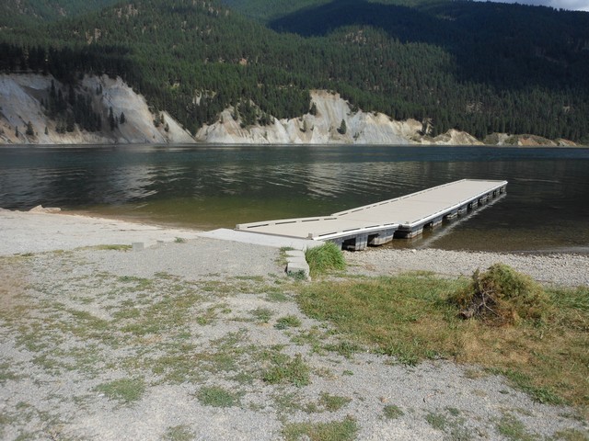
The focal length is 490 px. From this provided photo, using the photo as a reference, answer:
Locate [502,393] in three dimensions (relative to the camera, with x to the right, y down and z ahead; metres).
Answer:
(2.98, 2.49, 7.07)

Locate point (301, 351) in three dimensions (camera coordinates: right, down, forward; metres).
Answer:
(0.12, 2.21, 8.30)

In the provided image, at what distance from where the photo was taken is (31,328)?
29.4 ft

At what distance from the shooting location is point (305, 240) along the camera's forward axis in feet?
60.3

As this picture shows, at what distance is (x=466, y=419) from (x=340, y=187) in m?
38.6

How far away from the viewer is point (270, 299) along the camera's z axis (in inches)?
436

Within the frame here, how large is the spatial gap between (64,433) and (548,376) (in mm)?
6852

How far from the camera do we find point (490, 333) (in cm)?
927

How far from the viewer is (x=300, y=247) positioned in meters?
17.0

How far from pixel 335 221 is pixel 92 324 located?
51.5 ft

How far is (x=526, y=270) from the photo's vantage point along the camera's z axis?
1731 cm

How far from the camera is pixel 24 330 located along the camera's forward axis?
8844 mm

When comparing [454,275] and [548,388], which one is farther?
[454,275]

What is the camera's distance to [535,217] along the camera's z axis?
104 ft

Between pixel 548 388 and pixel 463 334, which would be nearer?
pixel 548 388

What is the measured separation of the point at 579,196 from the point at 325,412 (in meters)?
43.2

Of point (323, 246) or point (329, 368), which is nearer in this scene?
point (329, 368)

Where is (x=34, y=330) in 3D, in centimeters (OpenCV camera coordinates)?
(-467, 198, 886)

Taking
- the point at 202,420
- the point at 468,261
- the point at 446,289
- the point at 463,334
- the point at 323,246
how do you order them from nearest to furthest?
the point at 202,420, the point at 463,334, the point at 446,289, the point at 323,246, the point at 468,261

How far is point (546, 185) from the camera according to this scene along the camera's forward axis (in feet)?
168

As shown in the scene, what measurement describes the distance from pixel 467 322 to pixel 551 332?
1.53 metres

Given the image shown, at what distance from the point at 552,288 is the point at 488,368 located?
22.5 ft

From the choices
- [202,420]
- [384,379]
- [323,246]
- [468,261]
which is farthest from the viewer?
[468,261]
